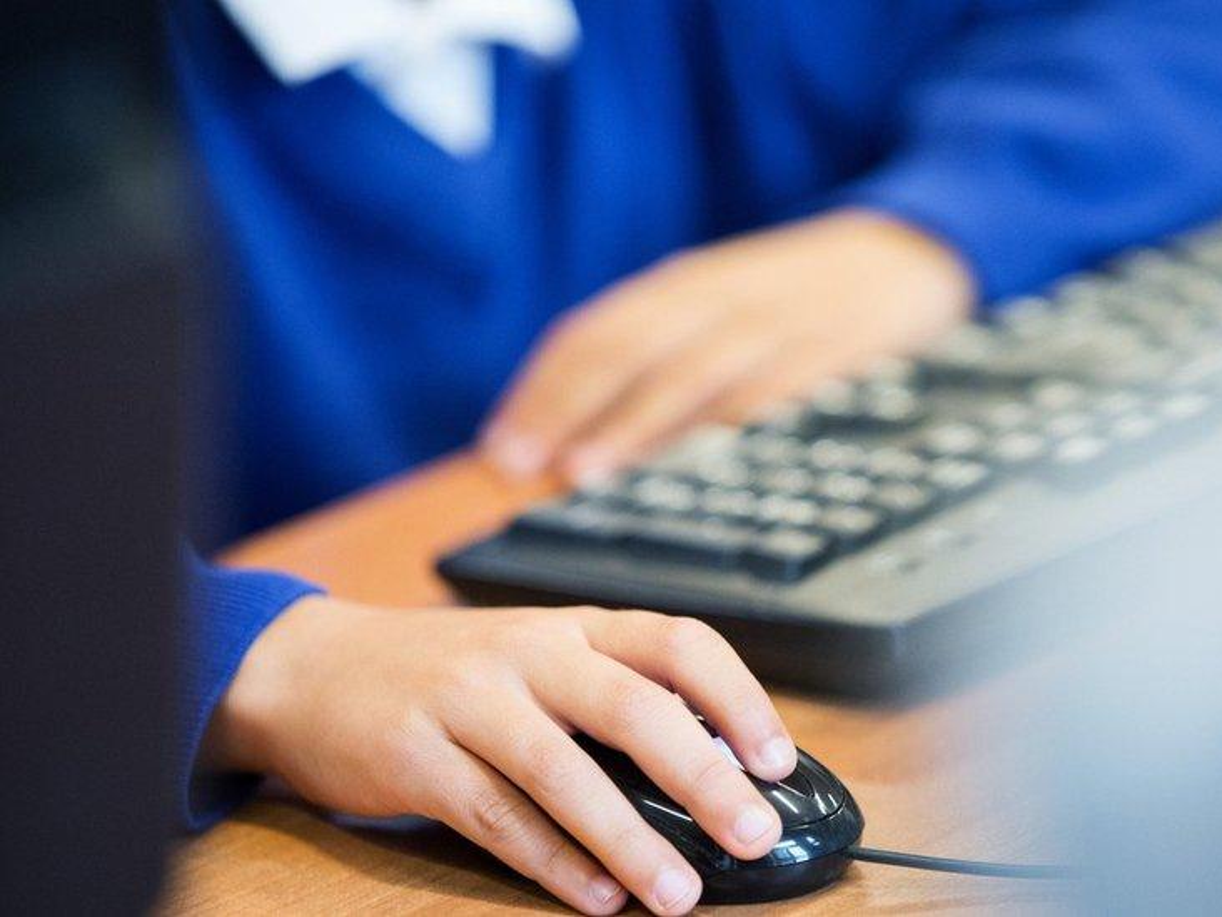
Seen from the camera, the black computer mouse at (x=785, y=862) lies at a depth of 61.8 centimetres.
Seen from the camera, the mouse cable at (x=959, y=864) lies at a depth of 62.8 centimetres.
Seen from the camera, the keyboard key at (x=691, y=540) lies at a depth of 76.6 centimetres.
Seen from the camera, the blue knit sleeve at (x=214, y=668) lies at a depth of 70.7 centimetres.
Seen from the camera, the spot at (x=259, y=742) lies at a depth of 70.1 centimetres.
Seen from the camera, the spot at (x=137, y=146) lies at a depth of 40.8 centimetres.
